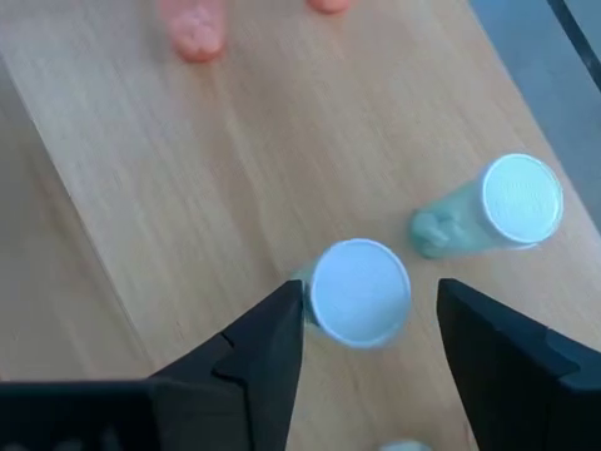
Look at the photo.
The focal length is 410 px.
1. Side offset from my fingertips to the white cap located at (359, 292)? In meters, please. Return JSON. Use signs: + is right.
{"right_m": -0.005}
2. How far does the camera sit from the white cap located at (359, 292)? In meters, please. Return JSON.
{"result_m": 0.100}
